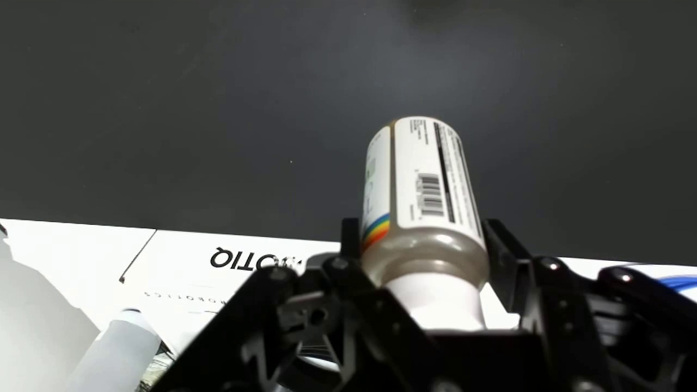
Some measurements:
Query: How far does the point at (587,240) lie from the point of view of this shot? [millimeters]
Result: 442
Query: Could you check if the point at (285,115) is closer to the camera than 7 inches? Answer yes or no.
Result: No
